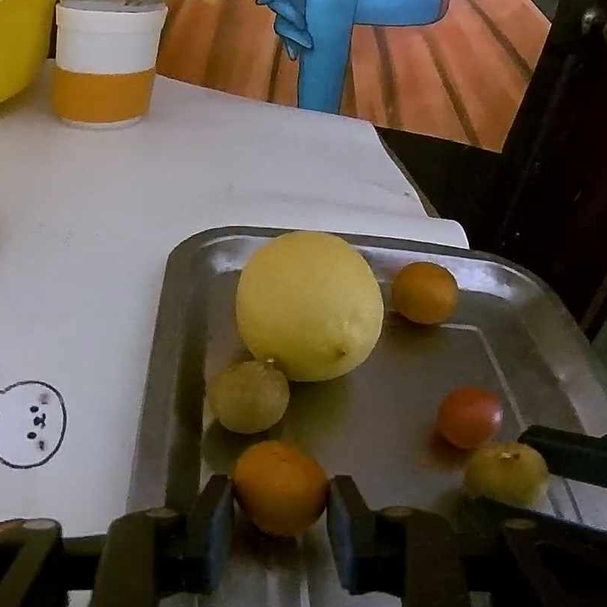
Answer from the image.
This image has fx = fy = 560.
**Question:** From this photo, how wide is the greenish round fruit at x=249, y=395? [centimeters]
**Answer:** It measures about 2.8 centimeters.

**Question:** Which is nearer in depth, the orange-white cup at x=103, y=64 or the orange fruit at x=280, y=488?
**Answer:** Pretty sure it's the orange fruit.

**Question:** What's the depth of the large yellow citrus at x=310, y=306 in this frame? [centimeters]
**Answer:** 19.3 centimeters from the camera.

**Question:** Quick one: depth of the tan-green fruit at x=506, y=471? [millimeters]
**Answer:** The depth is 170 millimeters.

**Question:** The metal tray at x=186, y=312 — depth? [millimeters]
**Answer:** 228 millimeters or so.

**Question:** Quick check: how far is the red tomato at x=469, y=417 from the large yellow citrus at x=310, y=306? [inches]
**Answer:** Best guess: 2.8 inches.

